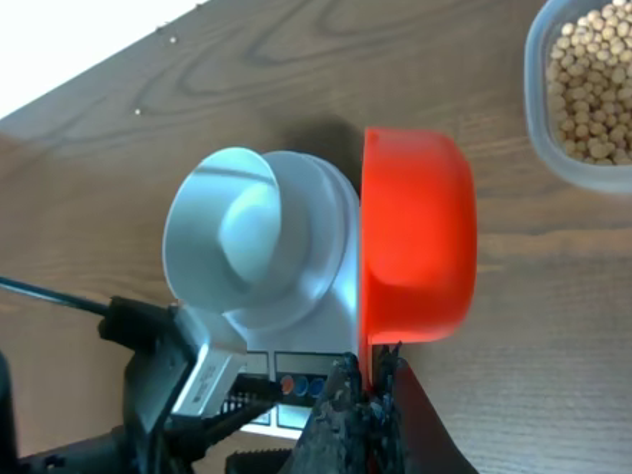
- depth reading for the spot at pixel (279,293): 33 cm.
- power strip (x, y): Power strip not visible.
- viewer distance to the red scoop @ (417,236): 9 cm.
